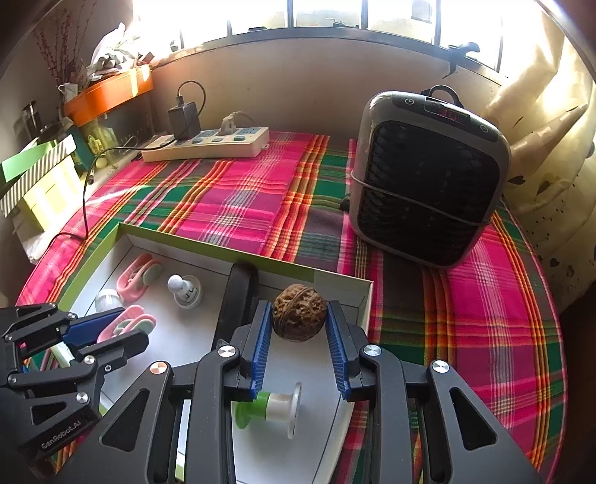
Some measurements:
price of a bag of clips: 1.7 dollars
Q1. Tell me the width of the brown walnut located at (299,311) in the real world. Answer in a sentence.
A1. Width-wise, the brown walnut located at (299,311) comes in at 27 millimetres.

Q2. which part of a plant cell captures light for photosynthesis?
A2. the chloroplast

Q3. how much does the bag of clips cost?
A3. the bag of clips costs 1.7 dollars.

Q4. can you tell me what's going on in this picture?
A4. a black robot gripper is holding a walnut over a shallow white box with a few small items in it, on a table with a colourful plaid cloth, a power strip and a grey appliance near a window.

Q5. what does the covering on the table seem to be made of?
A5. it looks like it's made of woven fabric.

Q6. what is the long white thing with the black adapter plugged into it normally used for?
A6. it's a power strip, used to plug several electrical devices into one outlet.

